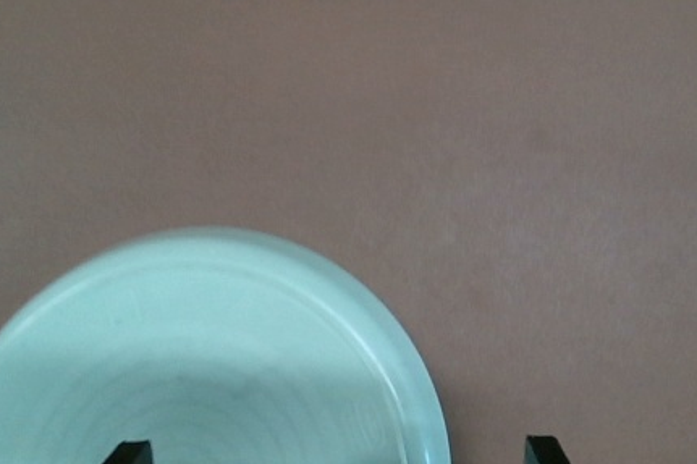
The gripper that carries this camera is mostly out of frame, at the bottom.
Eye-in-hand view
Which way to the green plate at column 207, row 408 from the tool tip, left or right?
Left
